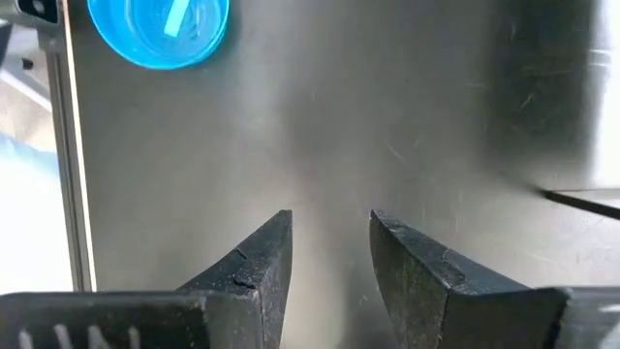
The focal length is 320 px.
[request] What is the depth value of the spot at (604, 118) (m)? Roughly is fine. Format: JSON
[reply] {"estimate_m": 0.35}
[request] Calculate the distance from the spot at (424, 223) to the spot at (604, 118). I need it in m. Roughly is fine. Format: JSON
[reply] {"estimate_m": 0.23}
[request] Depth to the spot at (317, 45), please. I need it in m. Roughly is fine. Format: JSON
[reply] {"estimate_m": 0.32}
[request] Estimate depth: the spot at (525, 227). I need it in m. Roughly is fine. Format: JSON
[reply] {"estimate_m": 0.36}
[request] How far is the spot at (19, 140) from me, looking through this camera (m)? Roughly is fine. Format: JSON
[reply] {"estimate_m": 0.32}
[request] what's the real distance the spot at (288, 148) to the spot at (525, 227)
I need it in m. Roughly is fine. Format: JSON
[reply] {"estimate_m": 0.29}
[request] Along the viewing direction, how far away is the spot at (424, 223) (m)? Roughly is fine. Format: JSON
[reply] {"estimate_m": 0.35}
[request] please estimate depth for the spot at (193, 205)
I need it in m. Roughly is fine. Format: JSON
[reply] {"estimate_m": 0.34}
